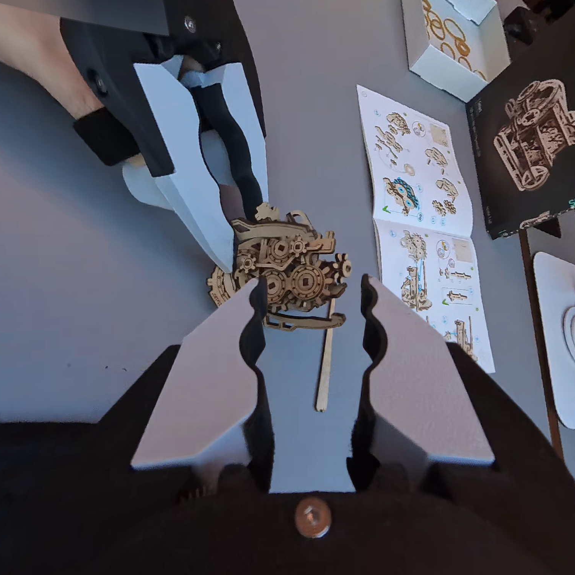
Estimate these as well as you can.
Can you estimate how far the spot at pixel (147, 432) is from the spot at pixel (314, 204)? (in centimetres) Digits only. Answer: 22.9
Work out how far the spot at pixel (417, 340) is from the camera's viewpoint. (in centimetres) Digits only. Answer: 9.0
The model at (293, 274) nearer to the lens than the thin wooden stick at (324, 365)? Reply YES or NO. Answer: YES
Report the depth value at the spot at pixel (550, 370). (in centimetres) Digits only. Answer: 33.2
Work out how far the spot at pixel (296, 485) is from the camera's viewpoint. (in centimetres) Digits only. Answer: 20.0
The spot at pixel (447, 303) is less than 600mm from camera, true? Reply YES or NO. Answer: YES
